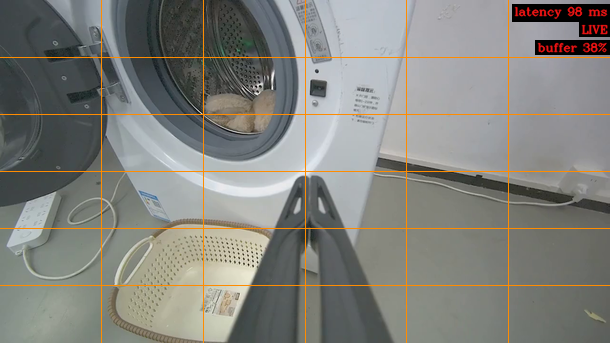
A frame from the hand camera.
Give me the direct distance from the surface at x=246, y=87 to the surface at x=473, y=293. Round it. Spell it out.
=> eighty-nine centimetres
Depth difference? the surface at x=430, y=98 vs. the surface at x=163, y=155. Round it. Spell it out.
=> twenty-nine centimetres
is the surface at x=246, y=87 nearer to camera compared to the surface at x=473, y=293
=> nope
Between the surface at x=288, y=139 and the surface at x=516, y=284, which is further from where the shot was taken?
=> the surface at x=516, y=284
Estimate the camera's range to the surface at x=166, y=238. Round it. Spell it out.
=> fifty-seven centimetres
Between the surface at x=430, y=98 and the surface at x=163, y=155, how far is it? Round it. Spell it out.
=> eighty-seven centimetres
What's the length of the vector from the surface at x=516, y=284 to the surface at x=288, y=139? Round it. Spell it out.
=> seventy-four centimetres
